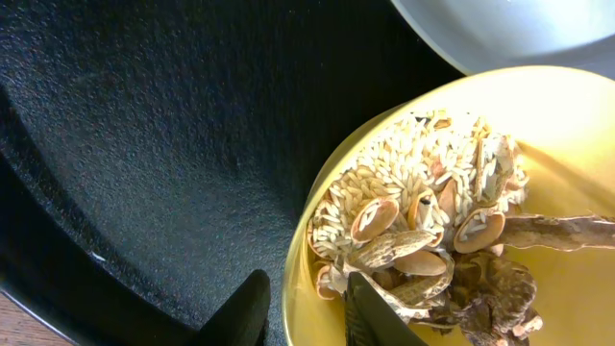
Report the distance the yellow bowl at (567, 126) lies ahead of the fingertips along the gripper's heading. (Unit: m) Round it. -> 0.02 m from the fingertips.
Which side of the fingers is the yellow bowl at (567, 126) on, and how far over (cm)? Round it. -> That's 8 cm right.
